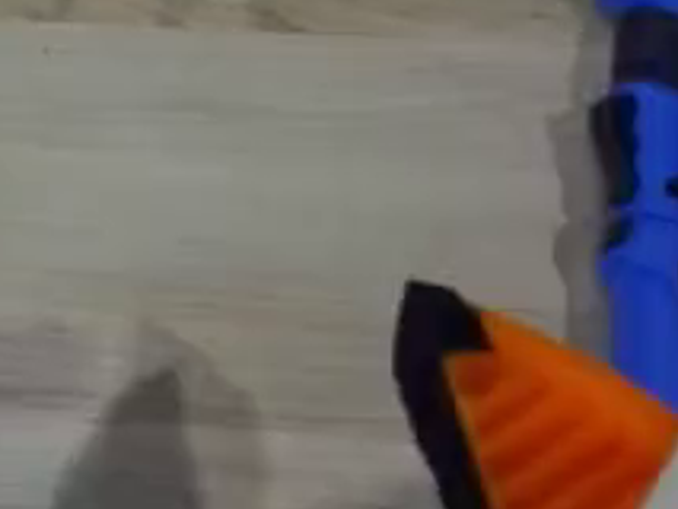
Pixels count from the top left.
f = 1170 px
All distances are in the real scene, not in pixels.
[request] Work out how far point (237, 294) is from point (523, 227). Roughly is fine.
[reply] 9 cm
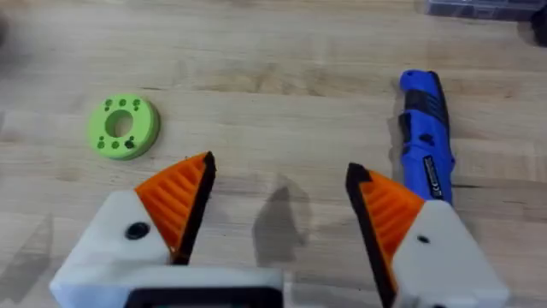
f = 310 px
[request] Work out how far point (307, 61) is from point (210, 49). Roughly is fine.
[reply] 14 cm
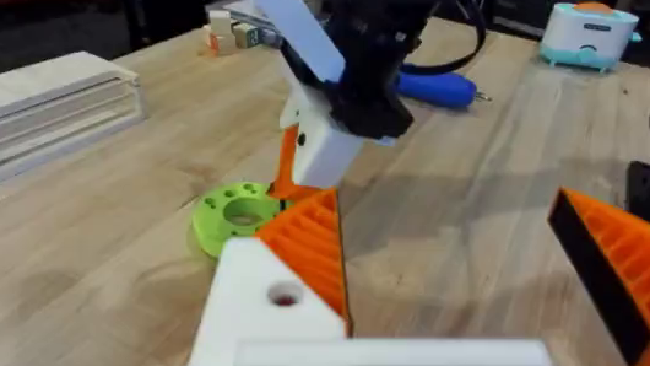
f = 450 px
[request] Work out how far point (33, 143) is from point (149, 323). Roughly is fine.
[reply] 27 cm
